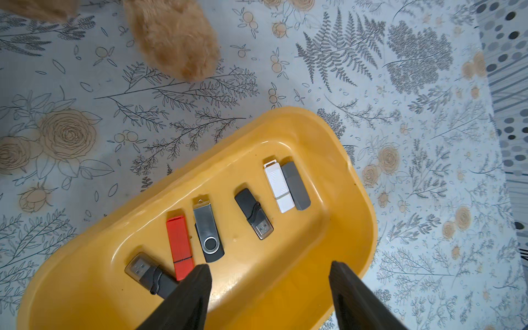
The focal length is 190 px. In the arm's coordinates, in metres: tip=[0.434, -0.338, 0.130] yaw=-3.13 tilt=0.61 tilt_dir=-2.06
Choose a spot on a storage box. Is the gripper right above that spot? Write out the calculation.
Storage box: at (357, 186)
Where the gripper would land: (234, 222)
Offset right in the picture: about 0.104 m
Offset up in the picture: about 0.037 m
Picture right, in the arm's axes = (cos(yaw), sin(yaw)) = (cos(-3.13), sin(-3.13)) = (-1.000, -0.012)
Picture up, in the arm's axes = (-sin(yaw), cos(yaw)) = (0.012, -1.000)
Move = offset right * picture right + offset up * picture up = 0.104 * (-1.000, -0.012) + 0.037 * (0.012, -1.000) = (-0.104, -0.038) m
New position = tip + move = (0.434, -0.338) + (-0.104, -0.038) = (0.330, -0.376) m
Distance to move = sqrt((-0.104)^2 + (-0.038)^2) = 0.111 m
Lined up (within 0.02 m)? 0.111 >= 0.02, so no
